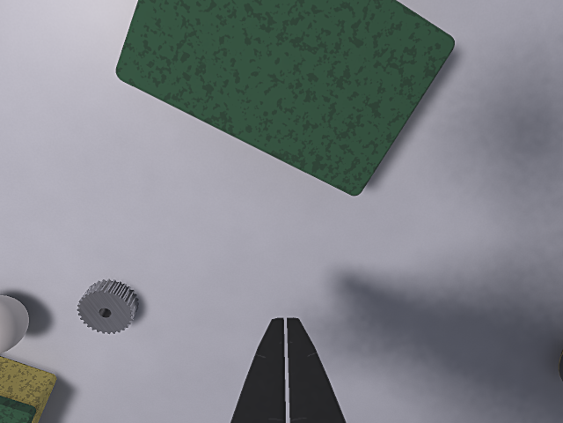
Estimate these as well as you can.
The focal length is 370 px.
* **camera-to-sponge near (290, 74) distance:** 0.136 m
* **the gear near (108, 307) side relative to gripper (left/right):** left
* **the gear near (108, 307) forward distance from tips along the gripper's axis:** 0.048 m
